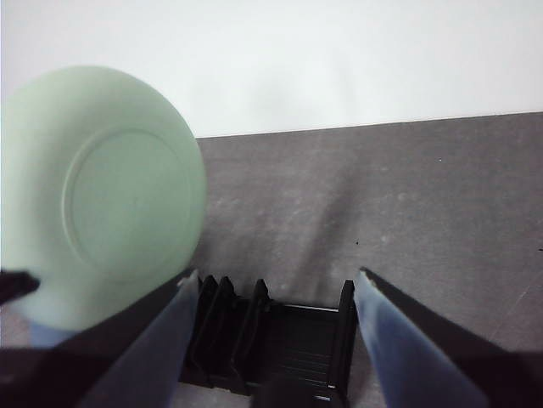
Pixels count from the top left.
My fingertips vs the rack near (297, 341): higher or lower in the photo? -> Higher.
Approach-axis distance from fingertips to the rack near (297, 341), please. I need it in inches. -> 10.3 inches.
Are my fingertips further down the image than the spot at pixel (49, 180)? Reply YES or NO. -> YES.
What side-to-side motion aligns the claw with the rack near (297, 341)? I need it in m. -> 0.024 metres to the right.
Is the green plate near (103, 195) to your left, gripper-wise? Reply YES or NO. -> YES.
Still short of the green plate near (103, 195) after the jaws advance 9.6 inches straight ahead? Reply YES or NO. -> NO.
